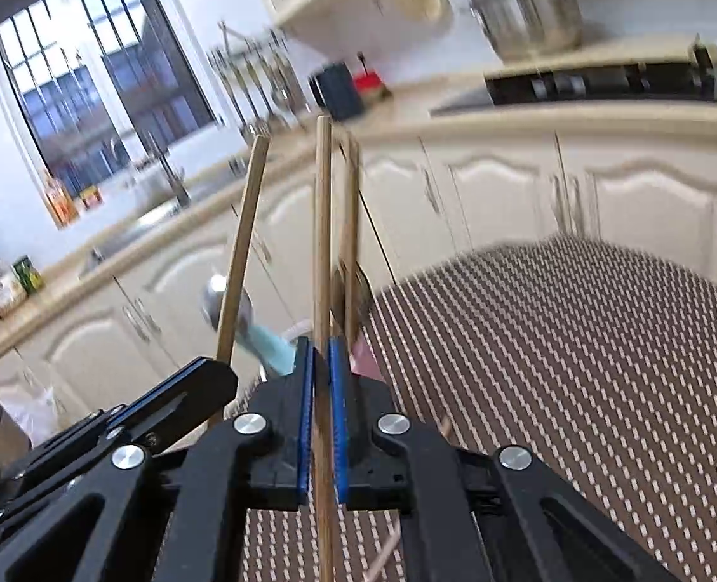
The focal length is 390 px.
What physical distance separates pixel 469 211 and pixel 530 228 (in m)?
0.192

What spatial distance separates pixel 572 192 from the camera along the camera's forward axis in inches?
26.85

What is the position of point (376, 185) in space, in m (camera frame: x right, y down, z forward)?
(0.061, -0.345, 1.257)

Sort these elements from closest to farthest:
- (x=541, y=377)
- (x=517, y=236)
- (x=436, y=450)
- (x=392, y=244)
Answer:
(x=436, y=450) → (x=541, y=377) → (x=517, y=236) → (x=392, y=244)

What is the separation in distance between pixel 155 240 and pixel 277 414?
3.648 ft

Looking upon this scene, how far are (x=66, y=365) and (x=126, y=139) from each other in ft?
3.278

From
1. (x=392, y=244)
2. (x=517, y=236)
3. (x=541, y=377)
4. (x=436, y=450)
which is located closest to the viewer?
(x=436, y=450)

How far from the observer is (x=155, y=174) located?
4.805 ft

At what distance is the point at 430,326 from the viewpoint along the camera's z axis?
1.404 feet

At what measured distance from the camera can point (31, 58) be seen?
103.8 centimetres

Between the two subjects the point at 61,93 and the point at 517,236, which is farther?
the point at 61,93

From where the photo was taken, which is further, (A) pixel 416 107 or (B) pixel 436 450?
(A) pixel 416 107

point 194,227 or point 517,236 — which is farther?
point 194,227

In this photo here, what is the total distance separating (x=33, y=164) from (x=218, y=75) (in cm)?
93.1

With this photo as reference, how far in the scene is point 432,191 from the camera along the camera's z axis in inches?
41.37

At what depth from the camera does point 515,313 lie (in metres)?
0.390

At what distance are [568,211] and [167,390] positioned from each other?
2.639ft

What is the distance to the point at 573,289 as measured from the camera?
0.380 metres

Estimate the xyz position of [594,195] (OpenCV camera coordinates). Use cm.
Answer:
(46.4, -17.0, 64.5)

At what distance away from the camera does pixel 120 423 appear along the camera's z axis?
111 millimetres

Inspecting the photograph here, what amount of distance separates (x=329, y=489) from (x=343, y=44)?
206.1 centimetres

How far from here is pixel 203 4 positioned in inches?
52.04

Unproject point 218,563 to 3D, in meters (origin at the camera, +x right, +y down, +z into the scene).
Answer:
(-0.020, 0.042, 0.046)
